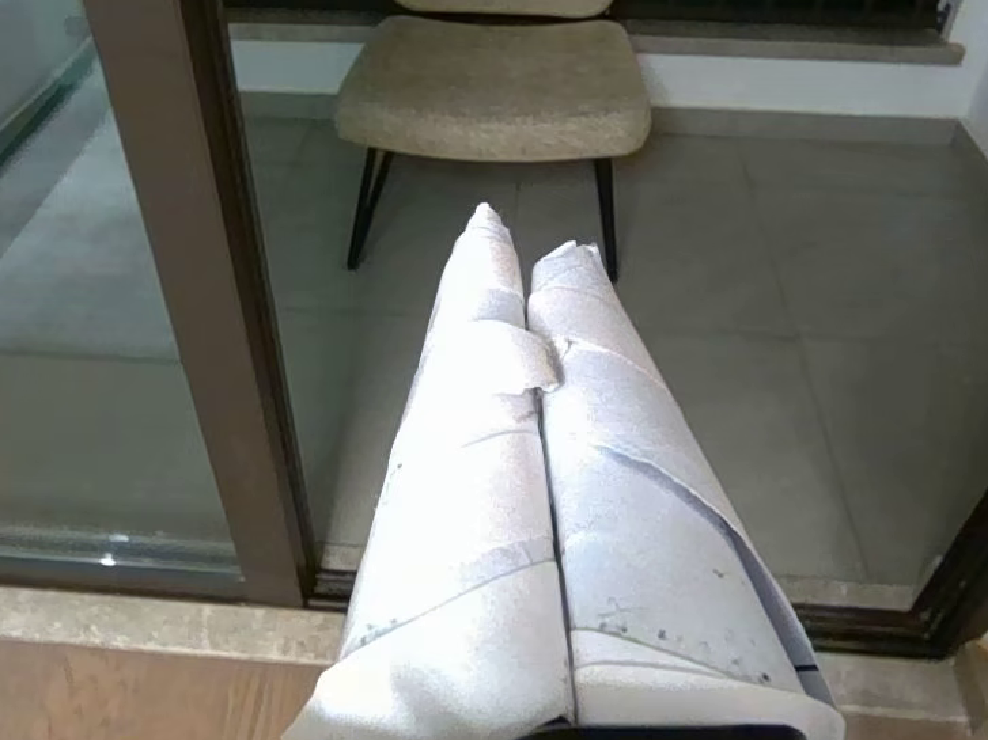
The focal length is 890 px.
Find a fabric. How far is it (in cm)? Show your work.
Pixel: (461, 91)
Endpoints: (343, 86), (646, 92)
Span in the image = √((646 - 343)² + (92 - 86)²) = 303 px
Real span ≈ 61.8 cm
Depth = focal length · real span / span in the image = 890 · 61.8 / 303 = 181.5 cm
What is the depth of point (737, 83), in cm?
236.4
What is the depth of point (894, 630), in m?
1.284
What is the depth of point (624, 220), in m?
2.072
